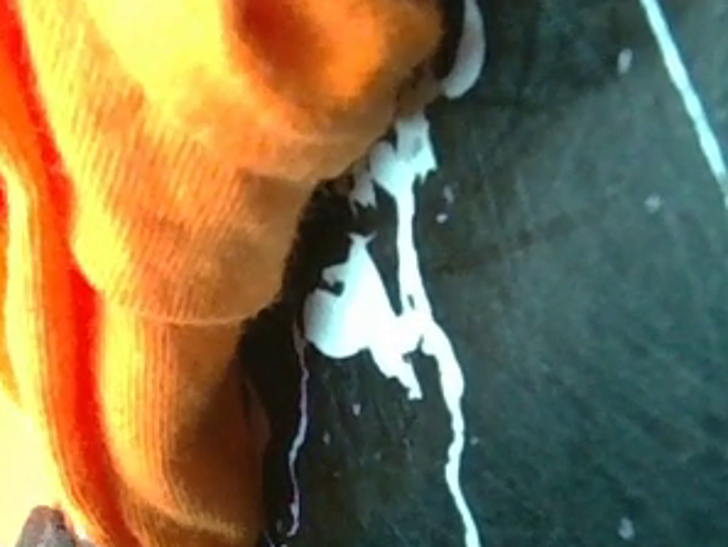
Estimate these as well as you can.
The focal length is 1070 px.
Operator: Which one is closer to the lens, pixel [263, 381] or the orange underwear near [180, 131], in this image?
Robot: The orange underwear near [180, 131]
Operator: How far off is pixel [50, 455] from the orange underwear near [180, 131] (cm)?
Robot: 4.3 centimeters
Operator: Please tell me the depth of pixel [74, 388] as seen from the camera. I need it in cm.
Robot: 9.5 centimeters
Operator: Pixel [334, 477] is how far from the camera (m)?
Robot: 0.099 meters
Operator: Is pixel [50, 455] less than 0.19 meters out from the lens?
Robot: Yep
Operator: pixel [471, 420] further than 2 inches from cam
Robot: Yep
